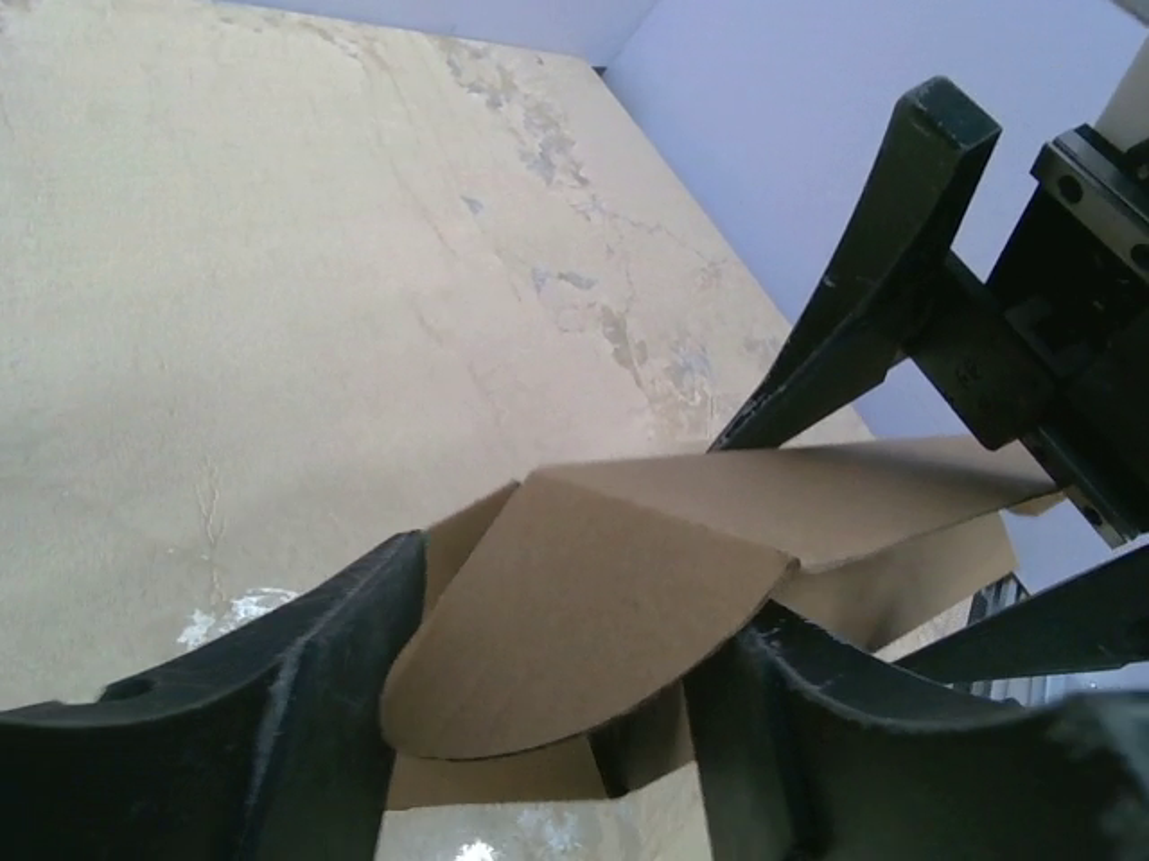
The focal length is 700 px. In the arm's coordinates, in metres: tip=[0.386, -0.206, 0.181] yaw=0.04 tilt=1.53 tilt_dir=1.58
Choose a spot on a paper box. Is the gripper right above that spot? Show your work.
Paper box: pixel (593, 582)
Spot straight below the gripper: (297, 741)
Error right in the image: about -0.010 m (measured in the arm's xy plane; from this camera angle, the point appears right of the landing spot)
Error up in the image: about -0.022 m (measured in the arm's xy plane; from this camera angle, the point appears above the landing spot)
Image right, in the arm's axes = (cos(yaw), sin(yaw)) = (cos(0.04), sin(0.04)) = (0.999, 0.040)
Image up, in the arm's axes = (-sin(yaw), cos(yaw)) = (-0.040, 0.999)
Move = error right * image right + error up * image up = -0.010 * (0.999, 0.040) + (-0.022) * (-0.040, 0.999) = (-0.009, -0.022) m
Goal = tip + move = (0.386, -0.206) + (-0.009, -0.022) = (0.377, -0.228) m
Distance to move = sqrt((-0.009)^2 + (-0.022)^2) = 0.024 m
Lined up (within 0.02 m)? 0.024 >= 0.02, so no
